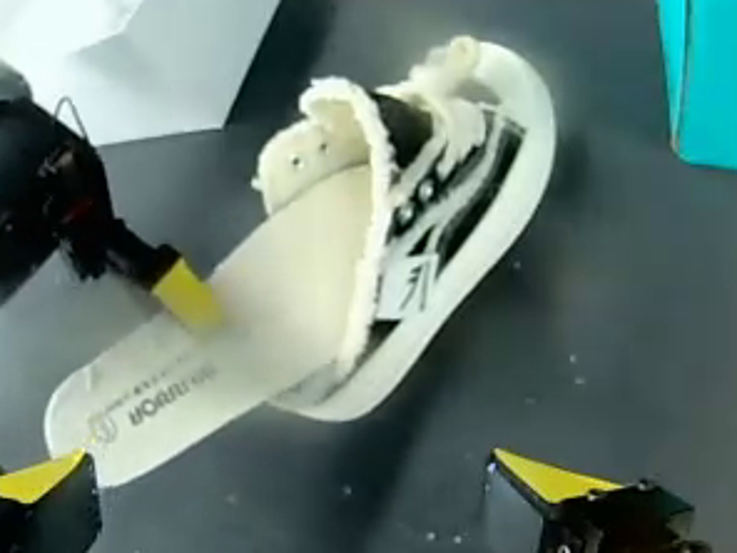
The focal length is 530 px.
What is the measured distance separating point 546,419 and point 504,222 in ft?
0.36

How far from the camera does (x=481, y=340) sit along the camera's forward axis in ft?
0.97

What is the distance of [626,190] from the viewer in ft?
0.96

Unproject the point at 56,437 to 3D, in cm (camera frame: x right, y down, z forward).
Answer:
(-14.9, 7.9, 21.4)

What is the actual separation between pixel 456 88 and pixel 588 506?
245 mm

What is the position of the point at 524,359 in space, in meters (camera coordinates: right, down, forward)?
(0.087, 0.045, 0.281)

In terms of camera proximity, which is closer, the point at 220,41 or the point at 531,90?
the point at 531,90

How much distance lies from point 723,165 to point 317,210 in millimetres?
250

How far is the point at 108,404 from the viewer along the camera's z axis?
22.6 centimetres

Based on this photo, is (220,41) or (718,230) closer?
(718,230)

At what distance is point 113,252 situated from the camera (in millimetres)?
253

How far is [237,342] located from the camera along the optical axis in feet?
0.83

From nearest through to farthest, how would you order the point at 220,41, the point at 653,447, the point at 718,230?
the point at 653,447 < the point at 718,230 < the point at 220,41

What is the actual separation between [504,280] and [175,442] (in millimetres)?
201

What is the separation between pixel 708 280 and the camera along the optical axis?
25.2cm

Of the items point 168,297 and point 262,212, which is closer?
point 168,297

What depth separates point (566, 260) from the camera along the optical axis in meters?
0.29

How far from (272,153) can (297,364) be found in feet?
0.38

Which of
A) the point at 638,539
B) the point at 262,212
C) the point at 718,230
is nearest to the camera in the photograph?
the point at 638,539

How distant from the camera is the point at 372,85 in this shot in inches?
16.20

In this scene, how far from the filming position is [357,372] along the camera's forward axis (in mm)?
275

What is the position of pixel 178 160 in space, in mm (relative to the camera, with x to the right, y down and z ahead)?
(-181, -112, 474)

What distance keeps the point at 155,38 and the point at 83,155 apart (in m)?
0.20
